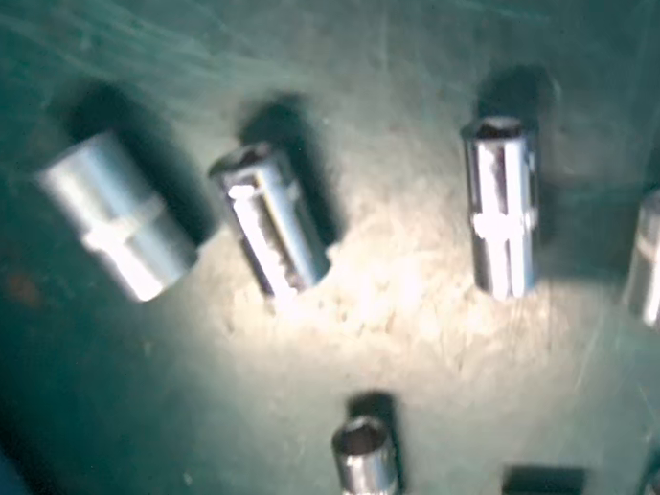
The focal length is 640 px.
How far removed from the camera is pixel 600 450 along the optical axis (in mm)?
123

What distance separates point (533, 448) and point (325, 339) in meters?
0.048

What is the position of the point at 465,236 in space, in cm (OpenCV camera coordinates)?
(2.4, -0.2, 11.1)

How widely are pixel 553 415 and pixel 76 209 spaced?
0.291ft

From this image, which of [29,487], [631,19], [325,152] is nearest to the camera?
[631,19]

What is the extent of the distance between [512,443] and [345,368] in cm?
3.8

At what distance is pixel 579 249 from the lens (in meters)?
0.106

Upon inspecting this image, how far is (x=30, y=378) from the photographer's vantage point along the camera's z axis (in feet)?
0.485

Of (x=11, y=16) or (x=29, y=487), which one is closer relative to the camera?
(x=11, y=16)

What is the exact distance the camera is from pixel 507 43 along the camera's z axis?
0.096 metres

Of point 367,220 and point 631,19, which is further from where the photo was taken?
point 367,220

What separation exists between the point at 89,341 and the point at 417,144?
0.075 m

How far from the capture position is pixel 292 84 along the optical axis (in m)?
0.108

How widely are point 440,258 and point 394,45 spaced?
33 millimetres

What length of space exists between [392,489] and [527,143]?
73 millimetres

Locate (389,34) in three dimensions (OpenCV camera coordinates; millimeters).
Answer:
(10, -29, 100)

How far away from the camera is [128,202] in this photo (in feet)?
0.372

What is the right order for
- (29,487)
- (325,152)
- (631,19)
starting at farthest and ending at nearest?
(29,487) > (325,152) > (631,19)

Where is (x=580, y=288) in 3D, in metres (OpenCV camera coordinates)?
(0.045, 0.006, 0.109)

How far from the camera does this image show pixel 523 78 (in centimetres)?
9.7

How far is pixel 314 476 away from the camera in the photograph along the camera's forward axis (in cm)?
14.4

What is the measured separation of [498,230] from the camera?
0.098m
